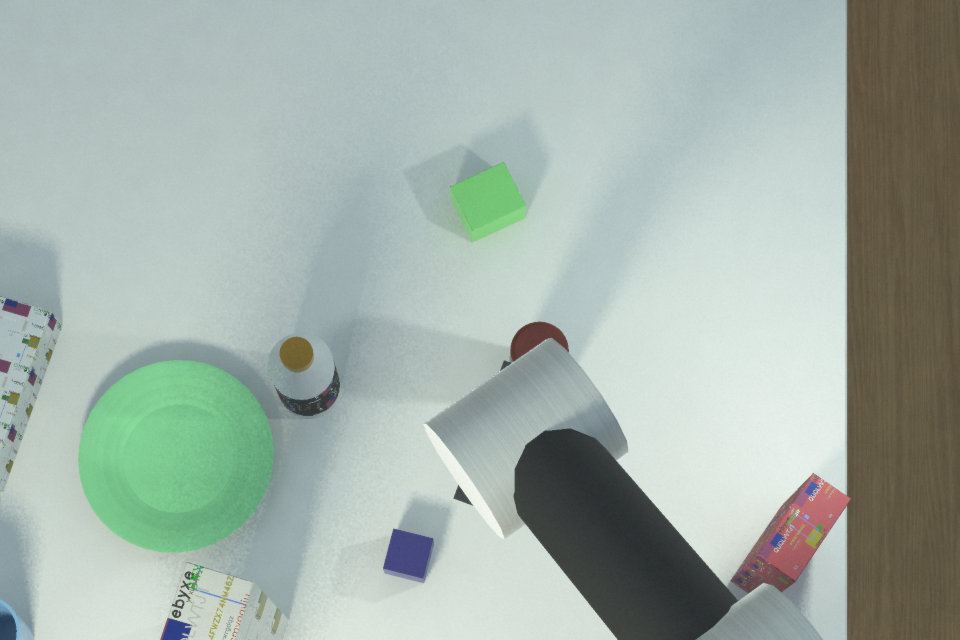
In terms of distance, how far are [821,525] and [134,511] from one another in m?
0.647

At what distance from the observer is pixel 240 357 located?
1.944 m

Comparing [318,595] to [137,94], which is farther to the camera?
[137,94]

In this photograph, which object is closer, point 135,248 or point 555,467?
point 555,467

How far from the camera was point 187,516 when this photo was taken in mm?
1900

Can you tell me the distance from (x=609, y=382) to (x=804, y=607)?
0.282 meters

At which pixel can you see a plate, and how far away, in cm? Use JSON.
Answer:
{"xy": [176, 456], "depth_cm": 191.6}

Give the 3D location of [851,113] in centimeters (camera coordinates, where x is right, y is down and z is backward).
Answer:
(55.1, -30.6, -296.8)

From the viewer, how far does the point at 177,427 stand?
1.923m

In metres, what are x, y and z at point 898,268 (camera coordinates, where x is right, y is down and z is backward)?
(0.609, -0.075, -2.910)

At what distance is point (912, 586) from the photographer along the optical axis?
2.797m

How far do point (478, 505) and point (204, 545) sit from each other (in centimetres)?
42.2

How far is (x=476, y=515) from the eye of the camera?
1.907m

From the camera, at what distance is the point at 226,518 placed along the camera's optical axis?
6.202 feet

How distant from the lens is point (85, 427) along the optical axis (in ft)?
6.252

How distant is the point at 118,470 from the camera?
1.910 meters

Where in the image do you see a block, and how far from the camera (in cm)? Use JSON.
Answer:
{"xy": [488, 202], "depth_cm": 193.9}

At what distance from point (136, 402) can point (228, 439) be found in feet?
0.313
